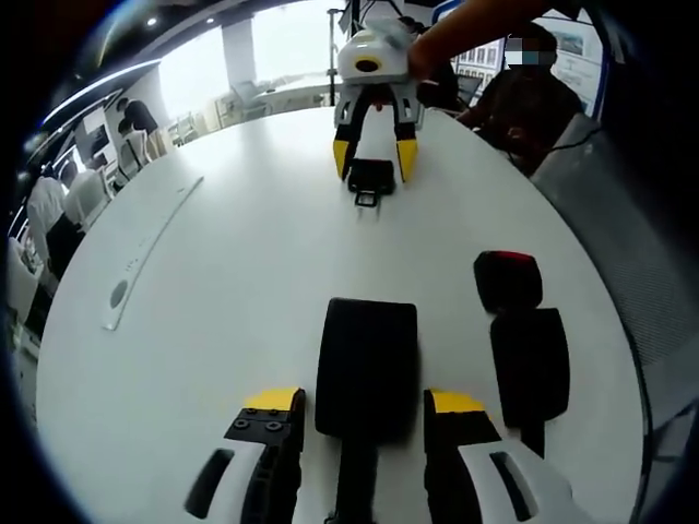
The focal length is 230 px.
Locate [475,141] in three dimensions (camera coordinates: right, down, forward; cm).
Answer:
(24.1, -29.0, 37.7)

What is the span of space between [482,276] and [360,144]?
303 millimetres

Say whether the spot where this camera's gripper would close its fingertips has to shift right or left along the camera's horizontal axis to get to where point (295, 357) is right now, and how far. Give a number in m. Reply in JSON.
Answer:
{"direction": "left", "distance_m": 0.046}

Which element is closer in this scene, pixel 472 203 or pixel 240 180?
pixel 472 203

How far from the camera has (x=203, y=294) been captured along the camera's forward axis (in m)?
0.172

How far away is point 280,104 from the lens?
151.0 centimetres

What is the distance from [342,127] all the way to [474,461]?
0.300 metres

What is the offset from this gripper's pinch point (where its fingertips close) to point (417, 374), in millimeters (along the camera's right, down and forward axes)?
(32, 1, 17)

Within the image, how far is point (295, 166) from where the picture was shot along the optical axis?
0.297m

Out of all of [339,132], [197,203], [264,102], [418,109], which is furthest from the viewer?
[264,102]

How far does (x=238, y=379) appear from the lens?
13.1 centimetres

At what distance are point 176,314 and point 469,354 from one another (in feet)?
0.789

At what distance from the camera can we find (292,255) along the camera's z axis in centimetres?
19.3

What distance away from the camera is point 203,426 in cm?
10.8

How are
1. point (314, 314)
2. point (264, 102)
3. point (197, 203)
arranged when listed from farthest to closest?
point (264, 102) > point (197, 203) > point (314, 314)

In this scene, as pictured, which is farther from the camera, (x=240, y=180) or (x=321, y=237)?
(x=240, y=180)

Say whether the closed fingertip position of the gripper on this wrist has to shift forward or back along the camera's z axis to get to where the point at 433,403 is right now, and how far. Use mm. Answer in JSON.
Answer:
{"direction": "back", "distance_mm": 26}

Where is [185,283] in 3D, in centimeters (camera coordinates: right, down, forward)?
(-17.1, 0.3, 17.9)

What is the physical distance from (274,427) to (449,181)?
0.996 feet

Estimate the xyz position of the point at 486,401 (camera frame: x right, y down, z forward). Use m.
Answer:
(0.081, 0.078, 0.118)

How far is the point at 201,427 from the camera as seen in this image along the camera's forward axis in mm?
107

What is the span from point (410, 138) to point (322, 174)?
0.400ft

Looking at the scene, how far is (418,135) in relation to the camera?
0.371 meters

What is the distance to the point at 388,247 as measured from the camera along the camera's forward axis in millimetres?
196

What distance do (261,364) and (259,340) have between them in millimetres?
18

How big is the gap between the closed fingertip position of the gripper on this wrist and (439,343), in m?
0.059

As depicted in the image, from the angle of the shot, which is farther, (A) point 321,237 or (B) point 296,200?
(B) point 296,200
